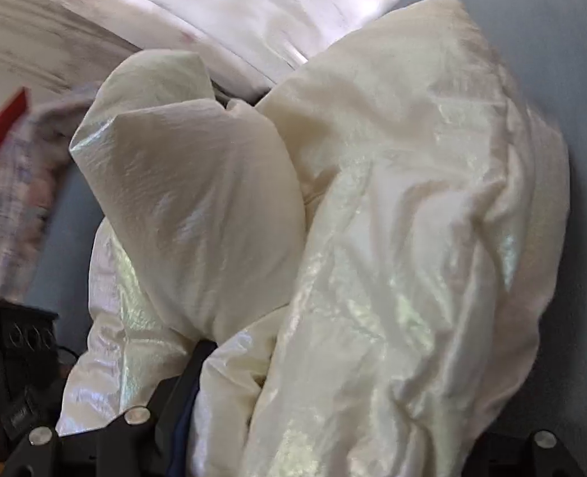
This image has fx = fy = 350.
**Question:** Could you estimate how far the surface at (323,25) is from the camera?
1. 1392 millimeters
2. 427 millimeters
3. 237 millimeters
4. 771 millimeters
**Answer:** 4

**Question:** I'm trying to tell which is farther from the camera, the surface at (434,211) or the surface at (82,284).
1. the surface at (82,284)
2. the surface at (434,211)
**Answer:** 1

**Question:** i need the depth for the surface at (67,23)
1. 398 millimeters
2. 1900 millimeters
3. 870 millimeters
4. 182 millimeters
**Answer:** 3

**Question:** Tell me the distance between the surface at (156,0) and the surface at (434,211).
1. 4690 millimeters
2. 9687 millimeters
3. 2271 millimeters
4. 1099 millimeters
**Answer:** 4

**Question:** Let me know the depth of the surface at (209,40).
1. 897 millimeters
2. 1632 millimeters
**Answer:** 1

